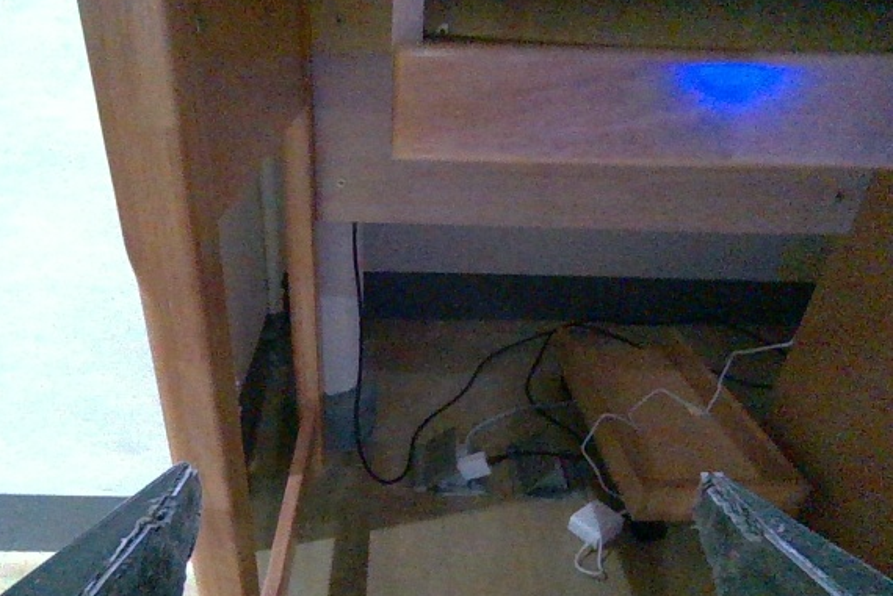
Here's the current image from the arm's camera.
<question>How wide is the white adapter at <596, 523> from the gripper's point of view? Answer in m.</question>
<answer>0.064 m</answer>
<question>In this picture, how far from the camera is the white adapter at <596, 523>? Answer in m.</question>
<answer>0.965 m</answer>
